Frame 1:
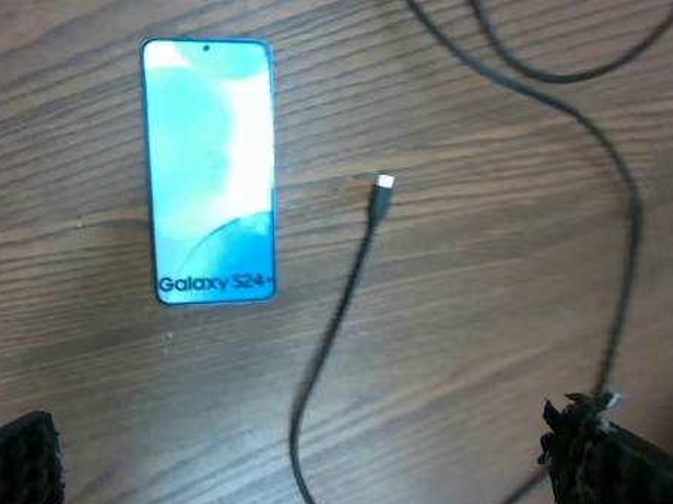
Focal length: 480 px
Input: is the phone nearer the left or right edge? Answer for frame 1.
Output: left
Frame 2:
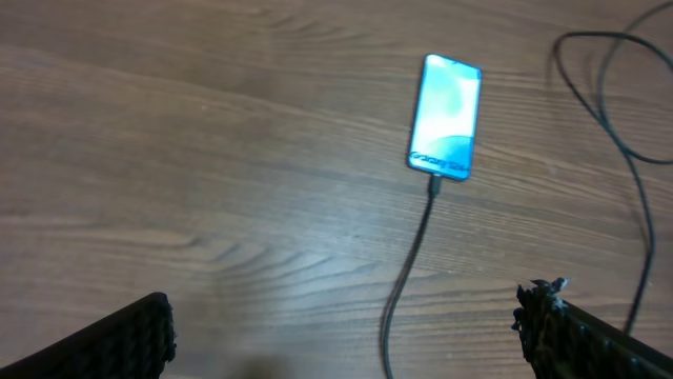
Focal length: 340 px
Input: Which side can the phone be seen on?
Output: right
